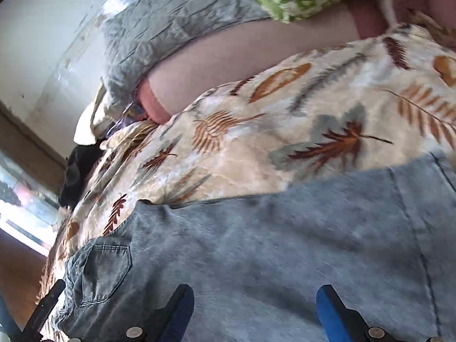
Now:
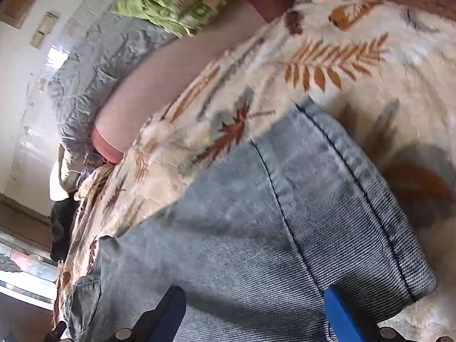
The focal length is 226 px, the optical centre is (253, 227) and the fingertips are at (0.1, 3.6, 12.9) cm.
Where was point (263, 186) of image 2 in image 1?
[397, 217]
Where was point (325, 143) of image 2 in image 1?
out of view
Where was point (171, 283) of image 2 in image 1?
[265, 286]
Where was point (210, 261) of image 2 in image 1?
[336, 275]
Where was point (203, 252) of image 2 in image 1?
[328, 264]
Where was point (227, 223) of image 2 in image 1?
[357, 241]
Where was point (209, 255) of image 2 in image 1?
[336, 269]
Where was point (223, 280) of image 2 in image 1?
[348, 298]
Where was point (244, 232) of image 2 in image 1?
[378, 257]
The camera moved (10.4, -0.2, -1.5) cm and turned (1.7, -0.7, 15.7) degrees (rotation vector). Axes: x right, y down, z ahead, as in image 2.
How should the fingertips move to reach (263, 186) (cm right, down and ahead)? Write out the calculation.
Match in image 1: (397, 217)
Lens distortion: too large to triangulate
Depth by eye ≈ 16.3 cm
Right of the camera = (x - centre x) · depth / focal length = (263 - 253) · 16.3 / 226 = 0.7 cm
Down from the camera = (y - centre y) · depth / focal length = (186 - 227) · 16.3 / 226 = -3.0 cm
Offset = (right, down, depth) - fingertips = (0.7, -3.0, 16.3) - (0.1, 3.6, 12.9) = (0.6, -6.6, 3.4) cm
If I closed now, would that point be between the fingertips? no
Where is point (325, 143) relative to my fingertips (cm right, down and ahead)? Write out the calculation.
Match in image 1: out of view, so can't triangulate
Depth by eye ≈ 13.5 cm
Right of the camera ≈ 4.7 cm
Down from the camera ≈ -5.5 cm
Offset = (right, down, depth) - fingertips = (4.7, -5.5, 13.5) - (0.1, 3.6, 12.9) = (4.6, -9.1, 0.6) cm
If I closed now, would that point be between the fingertips? no
